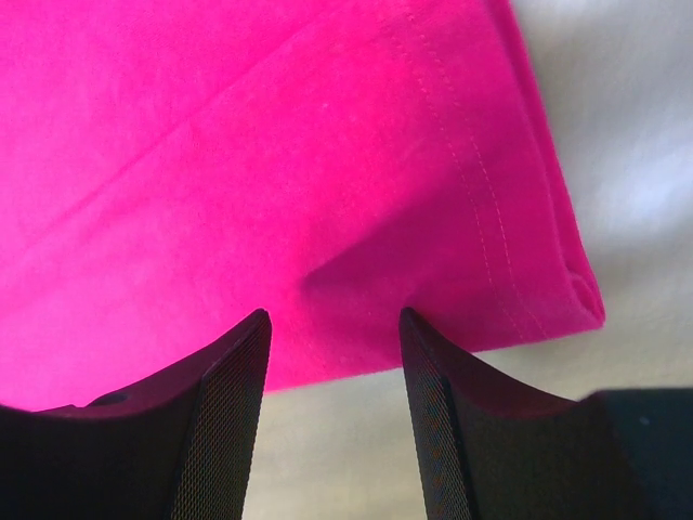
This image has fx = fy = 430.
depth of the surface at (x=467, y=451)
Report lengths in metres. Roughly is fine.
0.07m
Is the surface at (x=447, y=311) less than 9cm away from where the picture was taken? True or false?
false
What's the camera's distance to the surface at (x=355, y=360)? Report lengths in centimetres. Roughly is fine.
17cm
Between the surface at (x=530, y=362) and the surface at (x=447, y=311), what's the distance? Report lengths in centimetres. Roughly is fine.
3cm
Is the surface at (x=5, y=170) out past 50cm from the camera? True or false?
false
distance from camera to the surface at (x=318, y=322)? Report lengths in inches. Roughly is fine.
7in
